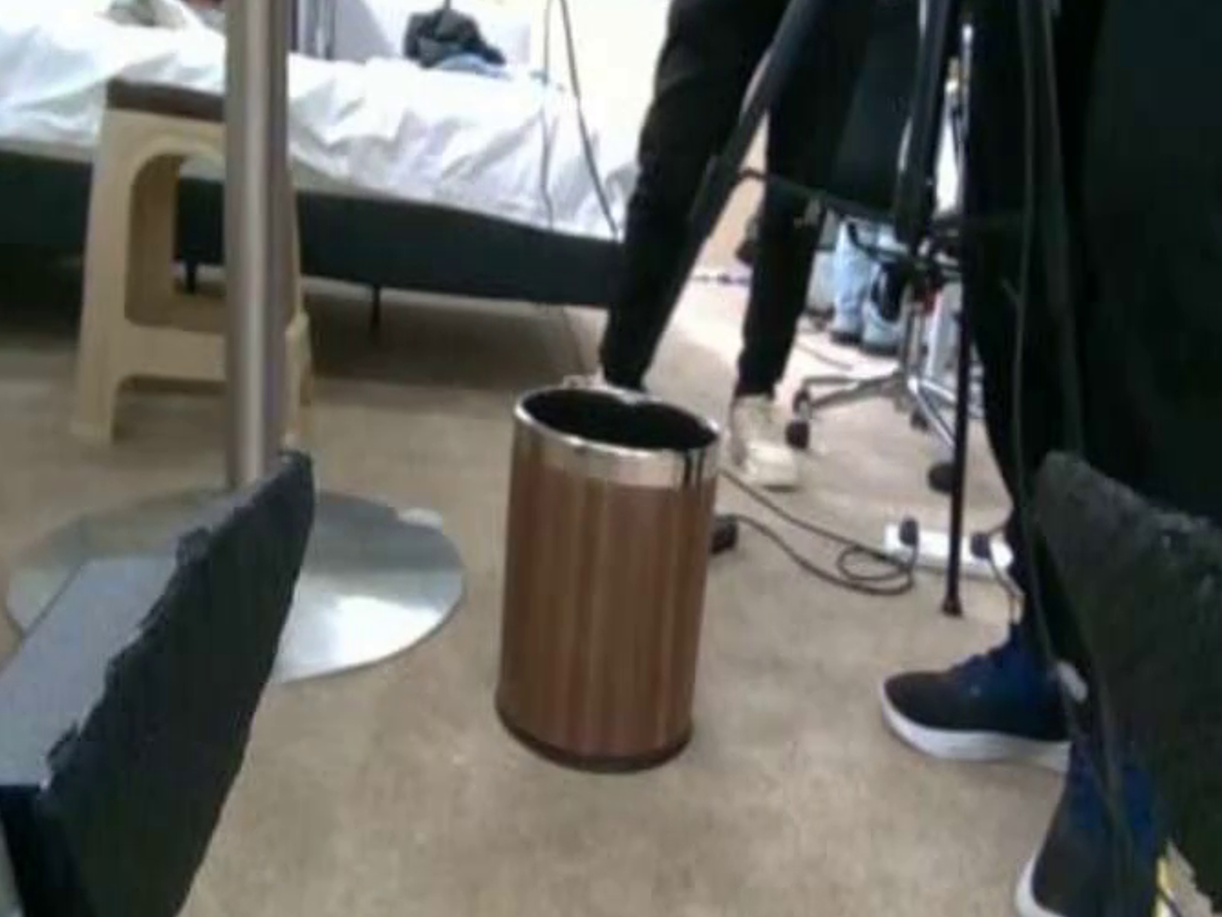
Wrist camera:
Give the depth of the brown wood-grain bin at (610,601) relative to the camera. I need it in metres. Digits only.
0.923
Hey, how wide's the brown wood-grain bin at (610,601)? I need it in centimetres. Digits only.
22.0
